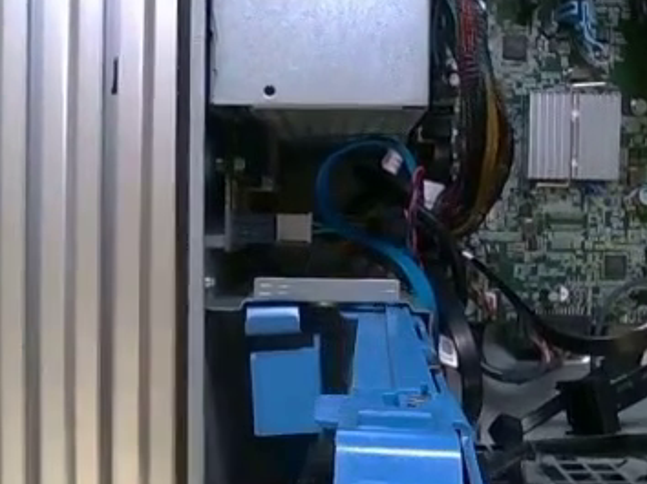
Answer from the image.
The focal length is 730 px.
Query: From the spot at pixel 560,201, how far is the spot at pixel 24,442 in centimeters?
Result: roughly 30.2cm
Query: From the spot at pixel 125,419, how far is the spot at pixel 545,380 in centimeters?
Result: roughly 21.7cm
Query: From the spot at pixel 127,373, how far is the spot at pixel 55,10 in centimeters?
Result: roughly 19.2cm
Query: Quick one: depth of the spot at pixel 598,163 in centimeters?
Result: roughly 34.2cm
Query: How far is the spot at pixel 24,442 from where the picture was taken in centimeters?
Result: roughly 38.0cm
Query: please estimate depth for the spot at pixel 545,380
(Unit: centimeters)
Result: roughly 35.5cm
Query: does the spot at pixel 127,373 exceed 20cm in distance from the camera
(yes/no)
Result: yes
